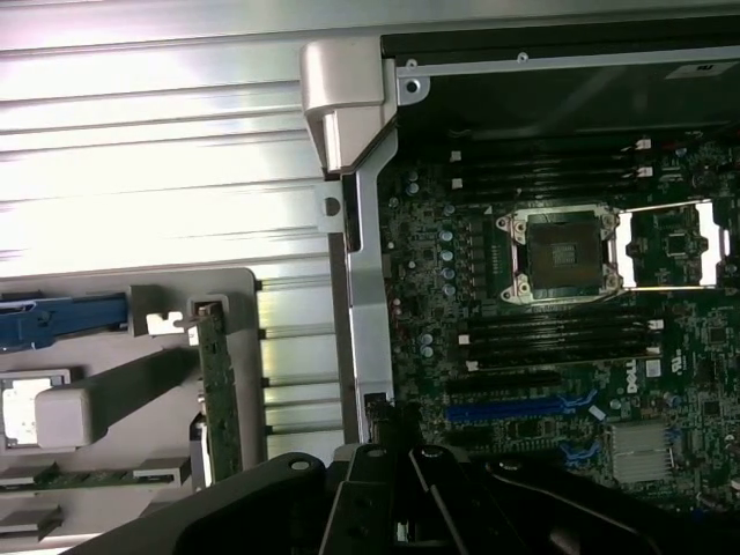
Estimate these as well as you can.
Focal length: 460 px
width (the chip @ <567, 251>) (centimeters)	5.7
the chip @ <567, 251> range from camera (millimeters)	350
